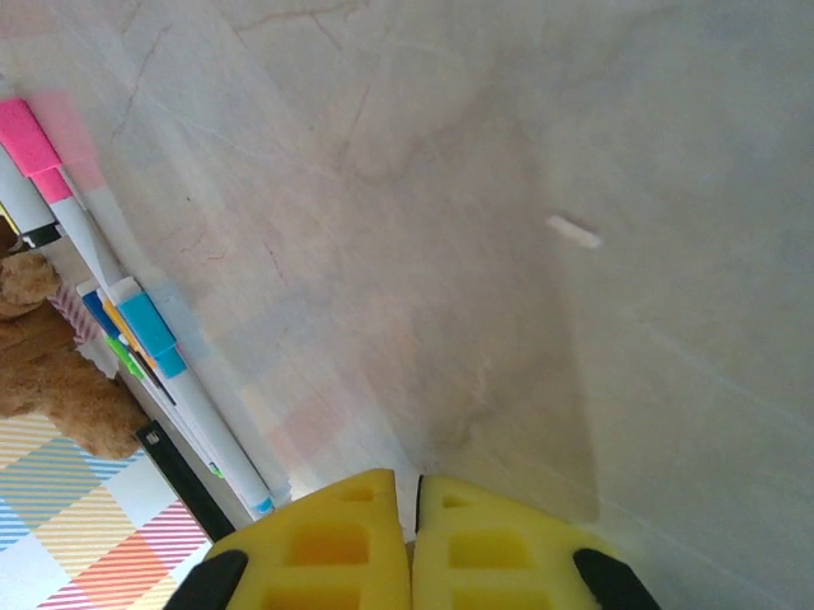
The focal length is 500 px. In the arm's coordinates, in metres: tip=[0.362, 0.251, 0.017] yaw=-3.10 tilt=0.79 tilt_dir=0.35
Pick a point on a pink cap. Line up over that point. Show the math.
Pink cap: pixel (32, 141)
Spot straight below the gripper: (425, 479)
Offset right in the image ≈ -0.178 m
Offset up in the image ≈ 0.023 m
Image right, in the arm's axes = (cos(yaw), sin(yaw)) = (cos(-3.10), sin(-3.10)) = (-0.999, -0.042)
Image up, in the arm's axes = (-sin(yaw), cos(yaw)) = (0.042, -0.999)
Move = offset right × image right + offset up × image up = -0.178 × (-0.999, -0.042) + 0.023 × (0.042, -0.999) = (0.179, -0.016) m
Goal = tip + move = (0.362, 0.251) + (0.179, -0.016) = (0.541, 0.235) m
Distance to move = √(0.179² + (-0.016)²) = 0.180 m
Lined up already (within 0.02 m)? 0.180 ≥ 0.02, so no
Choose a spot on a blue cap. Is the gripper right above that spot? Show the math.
Blue cap: pixel (150, 324)
Spot straight below the gripper: (425, 479)
Offset right in the image ≈ -0.138 m
Offset up in the image ≈ -0.039 m, ignoring height (the point only appears above the landing spot because of the viewpoint)
Image right, in the arm's axes = (cos(yaw), sin(yaw)) = (cos(-3.10), sin(-3.10)) = (-0.999, -0.042)
Image up, in the arm's axes = (-sin(yaw), cos(yaw)) = (0.042, -0.999)
Move = offset right × image right + offset up × image up = -0.138 × (-0.999, -0.042) + (-0.039) × (0.042, -0.999) = (0.136, 0.045) m
Goal = tip + move = (0.362, 0.251) + (0.136, 0.045) = (0.498, 0.296) m
Distance to move = √(0.136² + 0.045²) = 0.143 m
Lined up (within 0.02 m)? 0.143 ≥ 0.02, so no
